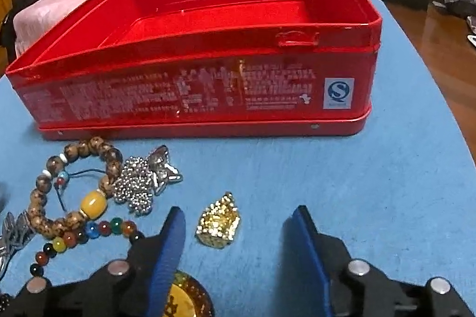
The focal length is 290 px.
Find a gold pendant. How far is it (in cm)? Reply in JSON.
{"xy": [220, 224], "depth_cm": 12.7}
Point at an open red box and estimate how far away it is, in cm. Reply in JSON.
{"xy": [192, 92], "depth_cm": 14.7}
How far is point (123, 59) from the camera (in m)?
0.136
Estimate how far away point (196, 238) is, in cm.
13.0
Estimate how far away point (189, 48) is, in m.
0.129
